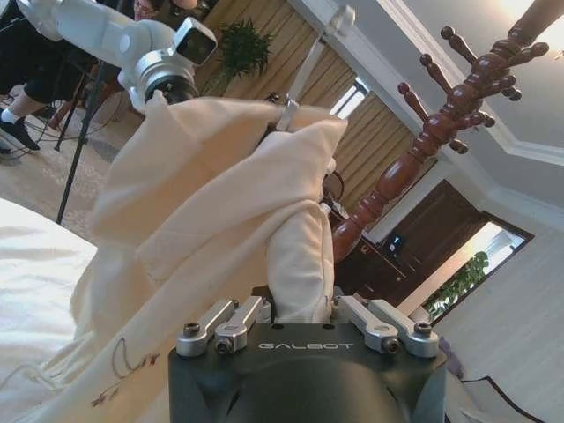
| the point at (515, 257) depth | 4.00 m |
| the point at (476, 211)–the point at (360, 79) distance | 2.45 m |
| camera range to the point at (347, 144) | 4.93 m |
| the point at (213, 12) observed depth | 4.28 m |
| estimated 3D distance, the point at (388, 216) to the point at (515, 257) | 1.66 m |
